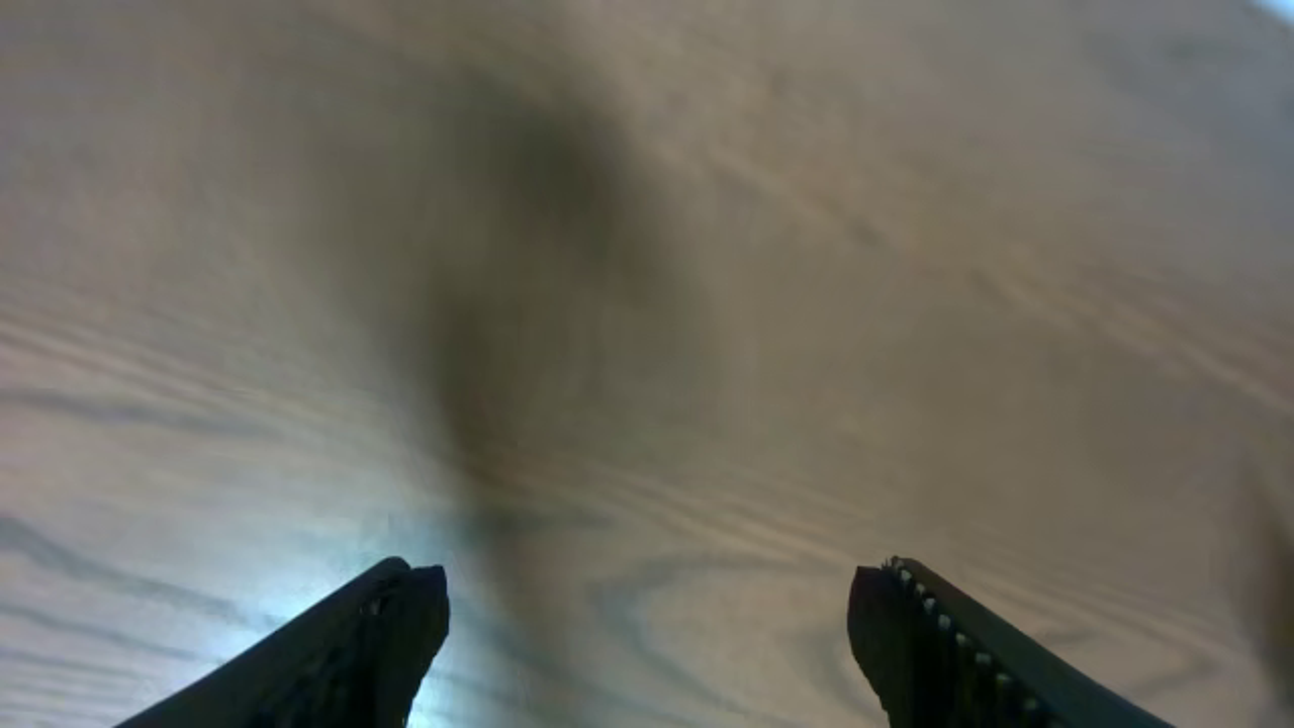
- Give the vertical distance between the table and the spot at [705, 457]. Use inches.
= 0.0
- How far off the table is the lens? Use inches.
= 11.7
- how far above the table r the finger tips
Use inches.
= 8.0
